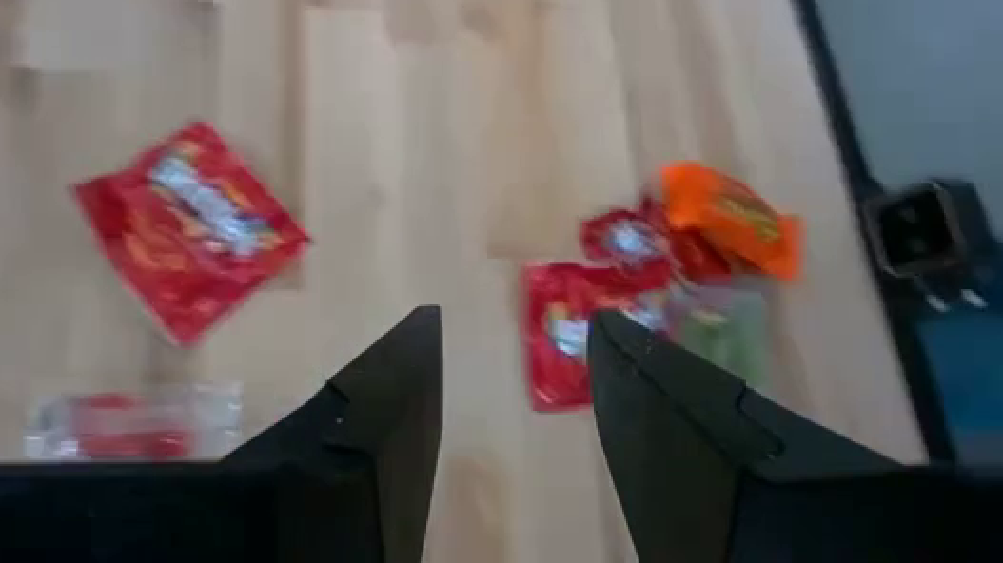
A grasp on the red packet @ (196, 232) requires a jaw opening of about 6.8 cm.
